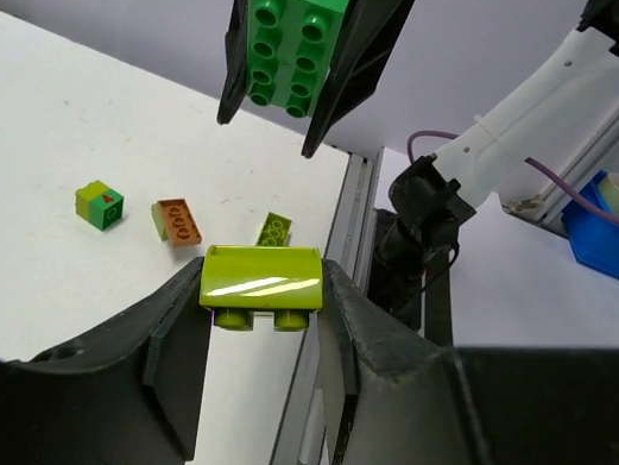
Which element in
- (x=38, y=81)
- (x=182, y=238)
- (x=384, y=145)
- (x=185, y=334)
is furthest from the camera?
(x=384, y=145)

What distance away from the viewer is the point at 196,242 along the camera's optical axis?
0.492 m

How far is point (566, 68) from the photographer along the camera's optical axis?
0.439 metres

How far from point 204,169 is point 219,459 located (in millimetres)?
376

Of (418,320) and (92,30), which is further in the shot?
(92,30)

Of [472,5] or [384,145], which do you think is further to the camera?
[384,145]

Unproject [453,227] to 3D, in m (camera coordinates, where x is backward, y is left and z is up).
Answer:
(-0.515, -0.155, 0.006)

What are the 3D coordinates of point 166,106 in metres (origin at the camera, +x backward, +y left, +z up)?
(-0.704, 0.221, 0.195)

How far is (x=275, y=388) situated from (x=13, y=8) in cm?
82.4

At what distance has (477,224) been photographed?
768 millimetres

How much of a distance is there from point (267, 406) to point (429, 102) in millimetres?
562

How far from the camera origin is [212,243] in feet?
1.770

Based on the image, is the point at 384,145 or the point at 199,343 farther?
the point at 384,145

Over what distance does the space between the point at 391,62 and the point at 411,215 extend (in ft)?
1.106

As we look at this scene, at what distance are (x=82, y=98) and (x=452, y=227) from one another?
0.534 m

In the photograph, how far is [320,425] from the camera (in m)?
0.431

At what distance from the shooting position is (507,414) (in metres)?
0.032

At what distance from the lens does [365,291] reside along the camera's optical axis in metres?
0.561

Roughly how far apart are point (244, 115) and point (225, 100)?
1.942 feet

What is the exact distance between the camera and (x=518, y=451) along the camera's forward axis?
31 mm

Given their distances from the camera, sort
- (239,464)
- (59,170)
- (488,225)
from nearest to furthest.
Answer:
(239,464), (59,170), (488,225)

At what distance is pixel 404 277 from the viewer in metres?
0.586

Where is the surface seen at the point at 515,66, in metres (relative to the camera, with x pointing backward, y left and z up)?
(-0.718, -0.313, 0.254)
